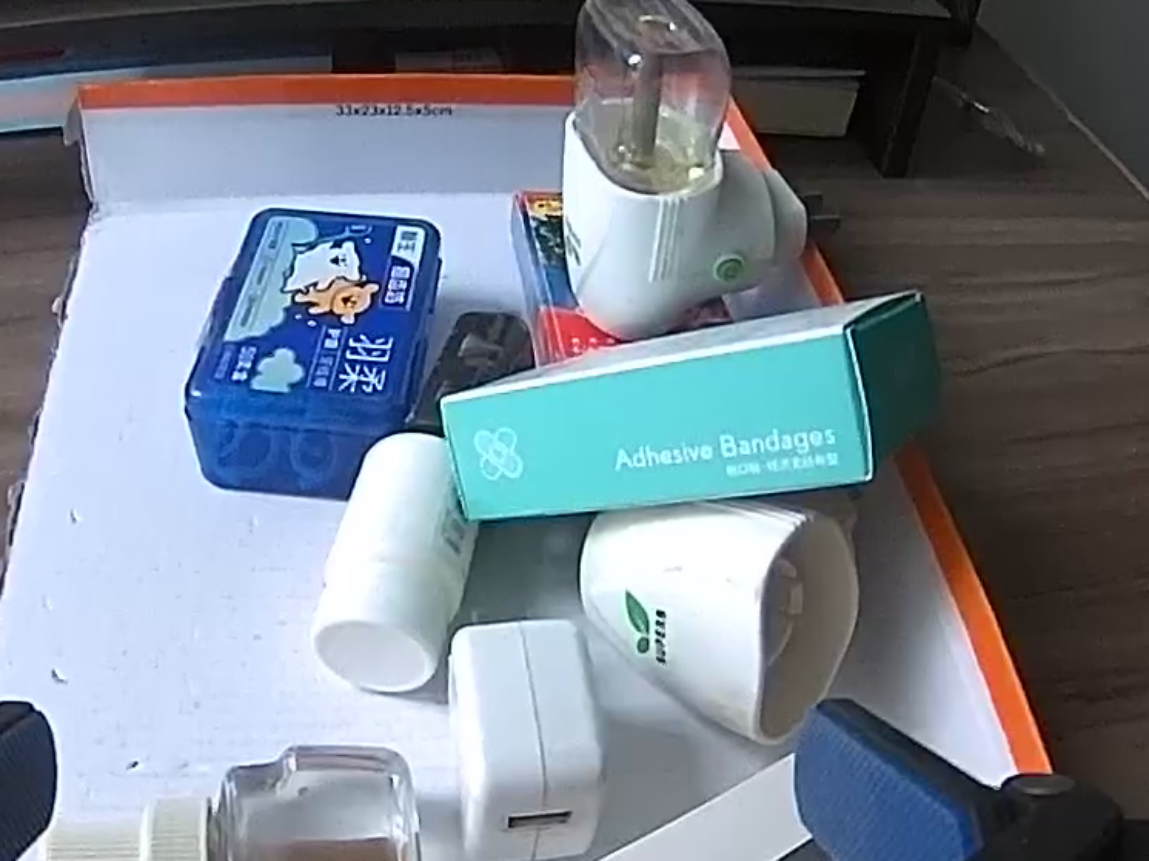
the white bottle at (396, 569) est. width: 32 mm
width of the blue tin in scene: 60 mm
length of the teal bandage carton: 115 mm
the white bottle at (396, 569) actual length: 64 mm
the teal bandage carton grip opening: 35 mm
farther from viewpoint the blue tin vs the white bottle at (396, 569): the blue tin
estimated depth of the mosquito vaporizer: 287 mm
